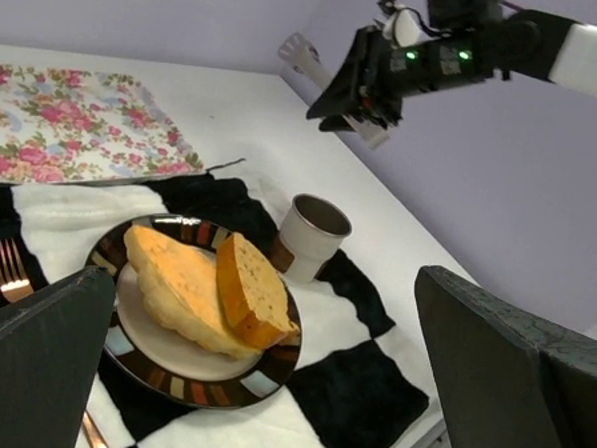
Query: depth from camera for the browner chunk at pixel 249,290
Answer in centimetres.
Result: I'd estimate 47.6 cm.
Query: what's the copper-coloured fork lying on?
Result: the black and white cloth
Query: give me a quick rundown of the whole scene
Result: A white table has a black and white checked cloth with a plate of bread-like food, a cup and a copper-coloured fork on it. A floral-patterned mat or tray sits behind them. Another robot arm with green lights reaches in from the upper right, and dark gripper fingers show at both sides.
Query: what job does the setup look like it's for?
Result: setting or serving a meal
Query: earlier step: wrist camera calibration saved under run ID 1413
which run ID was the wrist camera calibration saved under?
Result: 1413
